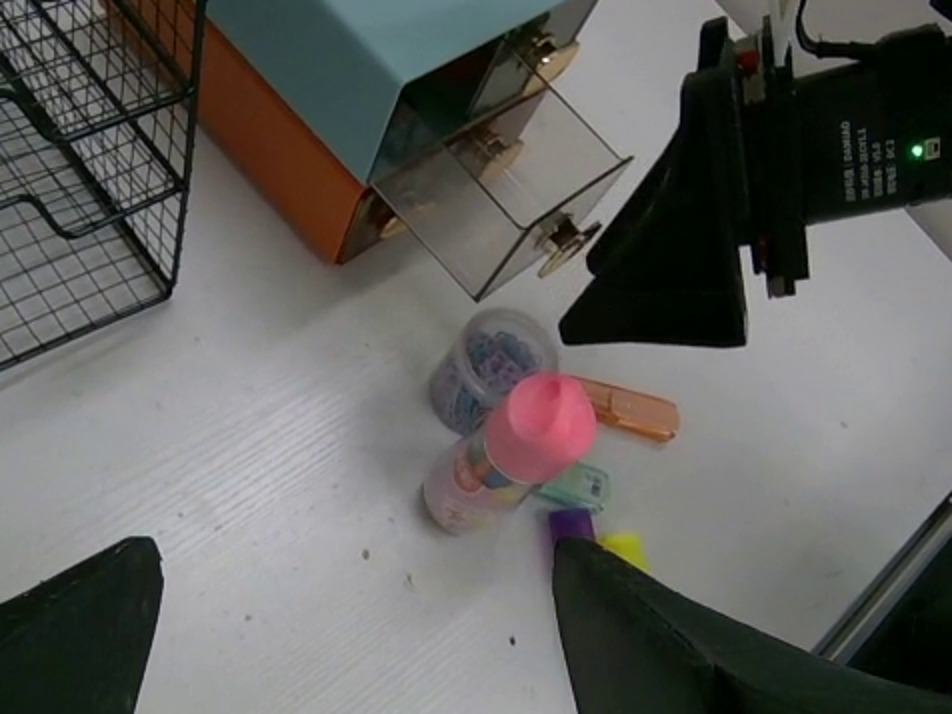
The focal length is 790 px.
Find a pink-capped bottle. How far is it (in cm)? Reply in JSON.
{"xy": [539, 435], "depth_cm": 32.5}
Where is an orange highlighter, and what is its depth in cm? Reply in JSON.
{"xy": [631, 411], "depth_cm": 48.7}
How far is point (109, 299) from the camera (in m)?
0.429
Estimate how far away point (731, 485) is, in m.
0.502
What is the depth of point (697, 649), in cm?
8.7
